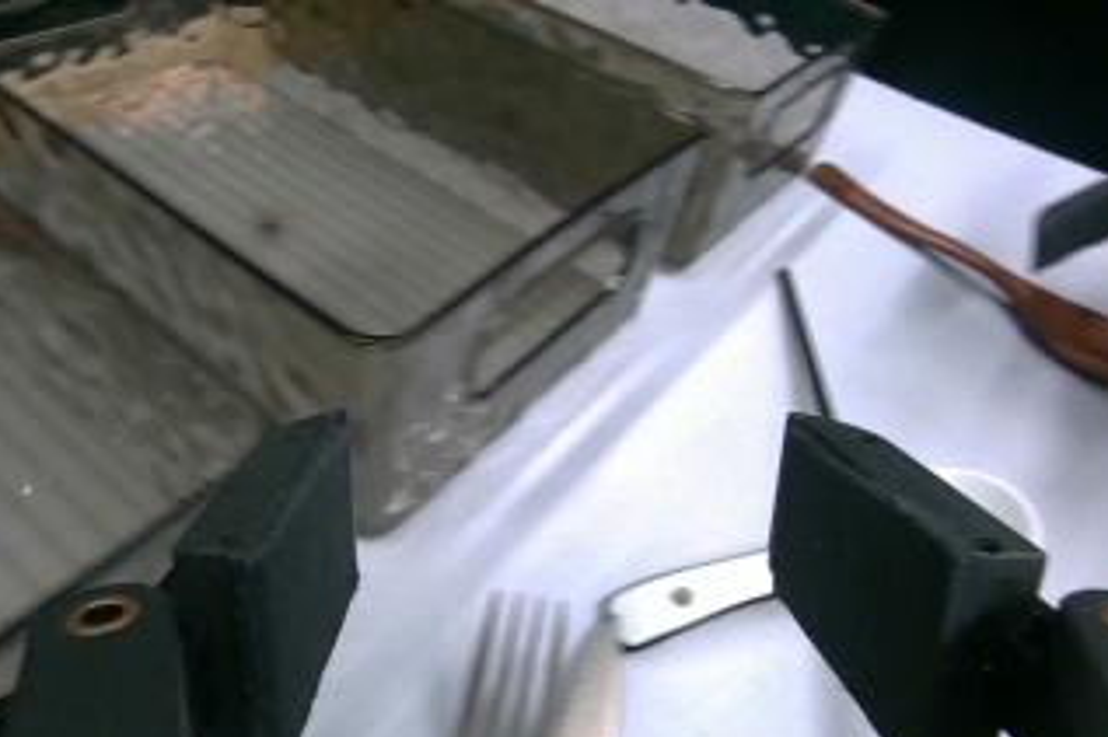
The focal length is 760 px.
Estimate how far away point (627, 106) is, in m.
0.26
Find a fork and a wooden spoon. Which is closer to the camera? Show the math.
Fork: pixel (522, 633), depth: about 20.2 cm
Wooden spoon: pixel (1088, 340), depth: about 30.9 cm
Depths: 20.2 < 30.9
Closer to the camera: fork
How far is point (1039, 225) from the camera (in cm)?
28.0
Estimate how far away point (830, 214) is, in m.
0.37
